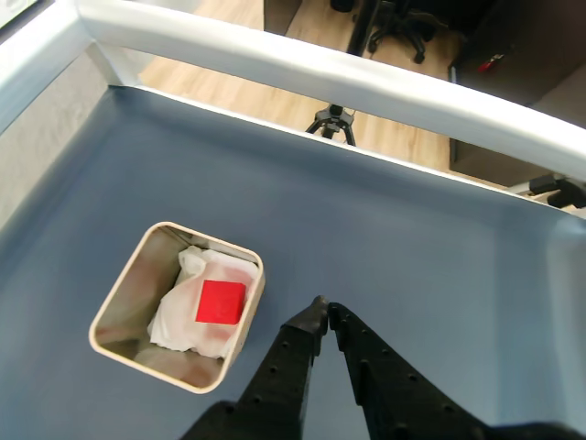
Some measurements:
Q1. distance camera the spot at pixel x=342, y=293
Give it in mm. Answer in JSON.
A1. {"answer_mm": 293}

